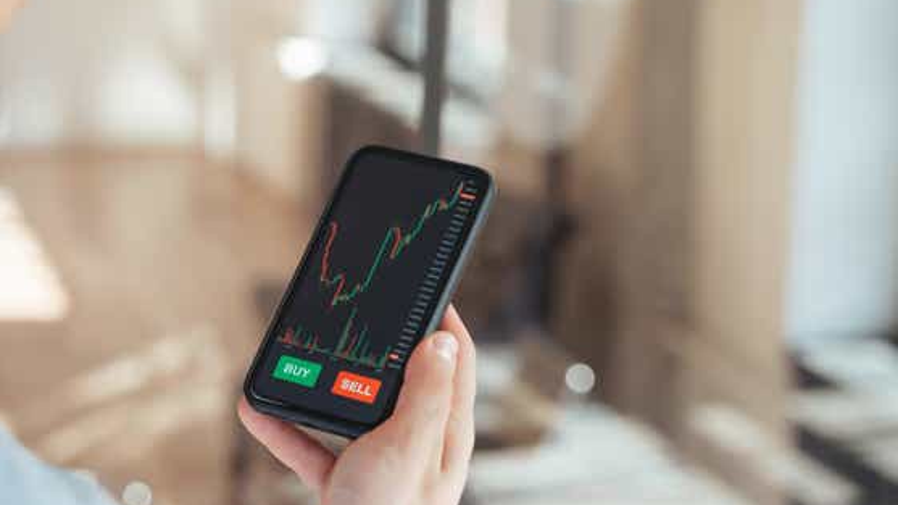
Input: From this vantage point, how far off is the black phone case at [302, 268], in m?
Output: 1.067 meters
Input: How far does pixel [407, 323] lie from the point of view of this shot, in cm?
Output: 103.3 centimeters
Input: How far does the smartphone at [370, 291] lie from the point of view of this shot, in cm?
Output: 105.4 centimeters
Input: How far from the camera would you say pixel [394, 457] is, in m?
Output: 0.932 meters
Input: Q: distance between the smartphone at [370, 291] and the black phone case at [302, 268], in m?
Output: 0.036 meters
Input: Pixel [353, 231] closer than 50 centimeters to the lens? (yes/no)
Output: No
